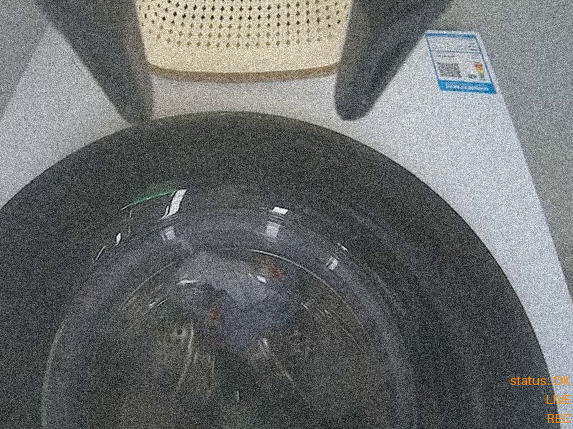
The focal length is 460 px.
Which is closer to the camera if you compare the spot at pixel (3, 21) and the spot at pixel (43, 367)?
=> the spot at pixel (43, 367)
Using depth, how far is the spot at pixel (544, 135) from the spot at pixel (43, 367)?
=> approx. 82.0 centimetres
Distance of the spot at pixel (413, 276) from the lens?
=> approx. 40.7 centimetres
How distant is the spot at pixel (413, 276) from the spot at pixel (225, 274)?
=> approx. 20.9 centimetres
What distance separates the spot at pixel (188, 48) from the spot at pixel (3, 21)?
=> approx. 30.8 centimetres
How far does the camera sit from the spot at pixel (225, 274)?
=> approx. 51.9 centimetres
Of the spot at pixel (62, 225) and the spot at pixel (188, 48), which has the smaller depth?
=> the spot at pixel (62, 225)
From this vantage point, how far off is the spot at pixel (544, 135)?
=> approx. 81.4 centimetres
